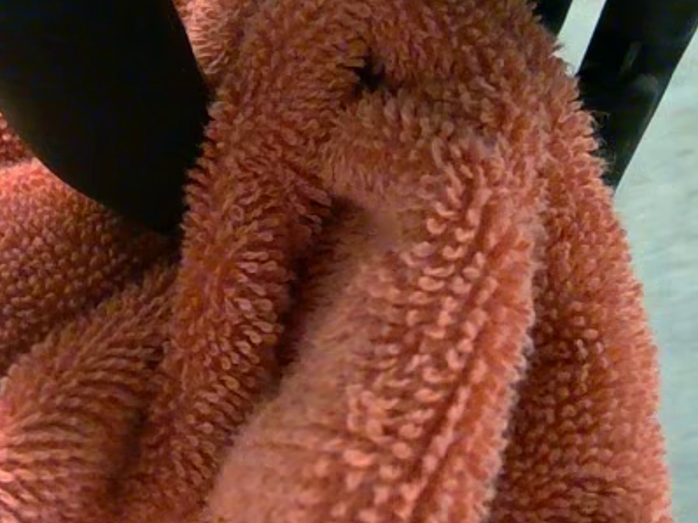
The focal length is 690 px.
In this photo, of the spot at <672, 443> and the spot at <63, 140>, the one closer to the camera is the spot at <63, 140>.
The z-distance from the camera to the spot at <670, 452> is 59.6 centimetres.
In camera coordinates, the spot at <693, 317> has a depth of 59.2 centimetres.
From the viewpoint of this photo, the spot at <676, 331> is 58.8 centimetres away.
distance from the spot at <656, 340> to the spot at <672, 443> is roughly 9.3 centimetres
